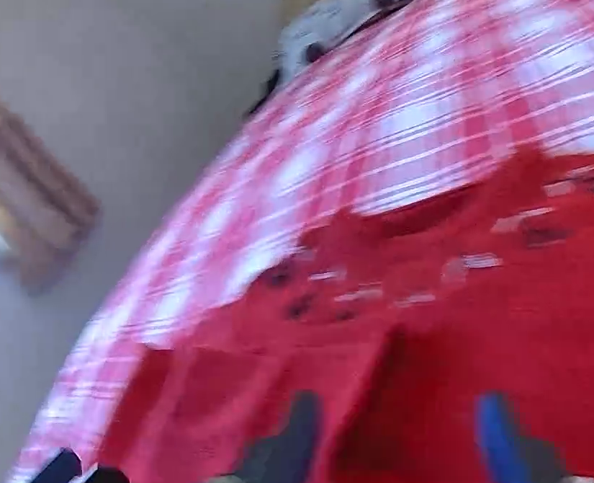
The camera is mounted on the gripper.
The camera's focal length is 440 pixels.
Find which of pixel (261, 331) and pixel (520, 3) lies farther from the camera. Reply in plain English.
pixel (520, 3)
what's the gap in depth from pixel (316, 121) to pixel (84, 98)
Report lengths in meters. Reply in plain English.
Around 0.973 m, I think.
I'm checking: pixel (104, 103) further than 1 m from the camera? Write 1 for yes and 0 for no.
1
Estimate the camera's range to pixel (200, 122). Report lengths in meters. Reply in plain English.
Estimated at 2.048 m.
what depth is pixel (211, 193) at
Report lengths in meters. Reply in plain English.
It's 0.792 m away.
